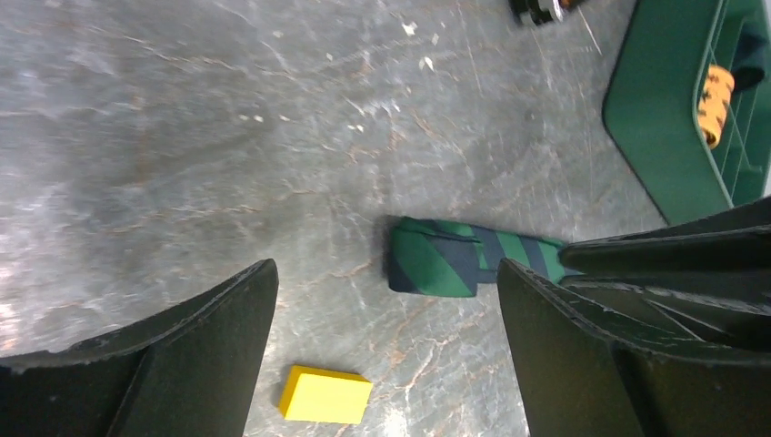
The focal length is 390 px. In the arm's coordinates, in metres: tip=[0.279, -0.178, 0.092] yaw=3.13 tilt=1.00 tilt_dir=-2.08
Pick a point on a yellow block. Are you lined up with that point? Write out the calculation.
Yellow block: at (325, 396)
Going straight down, the gripper lands at: (297, 248)
Gap right in the image ≈ 0.010 m
Gap up in the image ≈ -0.083 m
Image right, in the arm's axes = (cos(yaw), sin(yaw)) = (cos(3.13), sin(3.13)) = (-1.000, 0.012)
Image up, in the arm's axes = (-sin(yaw), cos(yaw)) = (-0.012, -1.000)
Move = gap right × image right + gap up × image up = 0.010 × (-1.000, 0.012) + (-0.083) × (-0.012, -1.000) = (-0.009, 0.083) m
New position = tip + move = (0.279, -0.178) + (-0.009, 0.083) = (0.270, -0.095) m
Length of the move = √((-0.009)² + 0.083²) = 0.083 m
Lined up (within 0.02 m)? 0.083 ≥ 0.02, so no
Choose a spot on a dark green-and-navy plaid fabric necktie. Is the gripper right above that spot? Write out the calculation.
Dark green-and-navy plaid fabric necktie: at (445, 254)
Going straight down, the gripper lands at: (297, 248)
Gap right in the image ≈ 0.075 m
Gap up in the image ≈ -0.006 m
Image right, in the arm's axes = (cos(yaw), sin(yaw)) = (cos(3.13), sin(3.13)) = (-1.000, 0.012)
Image up, in the arm's axes = (-sin(yaw), cos(yaw)) = (-0.012, -1.000)
Move = gap right × image right + gap up × image up = 0.075 × (-1.000, 0.012) + (-0.006) × (-0.012, -1.000) = (-0.075, 0.007) m
New position = tip + move = (0.279, -0.178) + (-0.075, 0.007) = (0.204, -0.171) m
Length of the move = √((-0.075)² + 0.007²) = 0.075 m
Lined up (within 0.02 m)? 0.075 ≥ 0.02, so no
